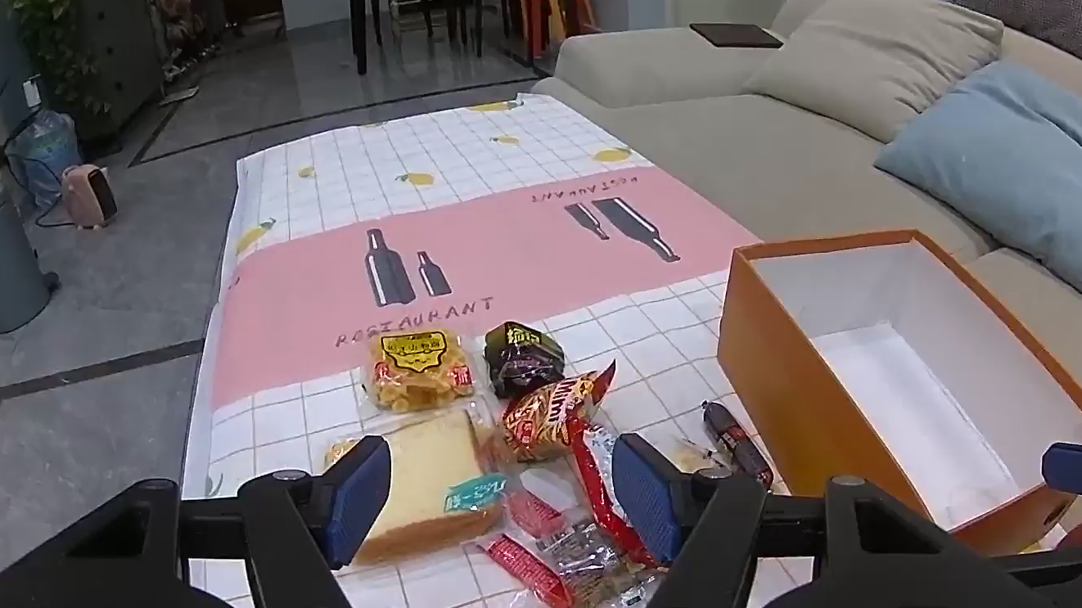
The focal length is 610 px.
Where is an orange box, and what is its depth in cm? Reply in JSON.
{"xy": [866, 355], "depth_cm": 50.4}
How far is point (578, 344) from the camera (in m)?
0.559
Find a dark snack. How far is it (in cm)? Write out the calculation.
Location: (525, 359)
Opposite edges: (488, 368), (558, 344)
Size in pixels = sqrt((558 - 488)^2 + (368 - 344)^2) = 74 px
Physical size ≈ 6.6 cm
Depth = focal length * physical size / size in pixels = 610 * 6.6 / 74 = 54.4 cm
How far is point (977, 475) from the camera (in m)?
0.373
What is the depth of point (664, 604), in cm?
6.2
